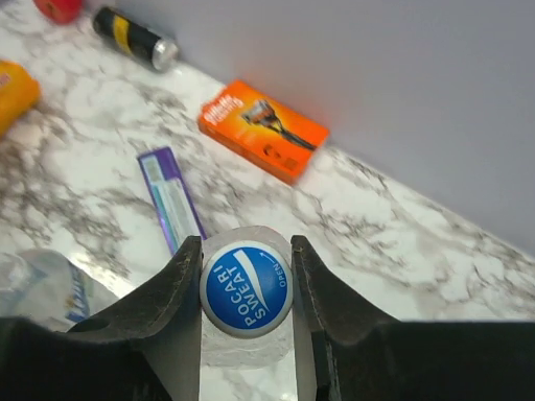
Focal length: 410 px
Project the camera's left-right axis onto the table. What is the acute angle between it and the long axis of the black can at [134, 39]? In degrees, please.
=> about 29 degrees
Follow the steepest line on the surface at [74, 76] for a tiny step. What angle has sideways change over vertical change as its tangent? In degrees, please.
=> about 90 degrees
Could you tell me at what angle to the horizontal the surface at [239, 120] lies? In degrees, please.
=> about 1 degree
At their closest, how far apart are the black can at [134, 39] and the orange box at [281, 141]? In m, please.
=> about 0.107 metres
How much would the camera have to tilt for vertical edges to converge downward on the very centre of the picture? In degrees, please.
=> about 26 degrees
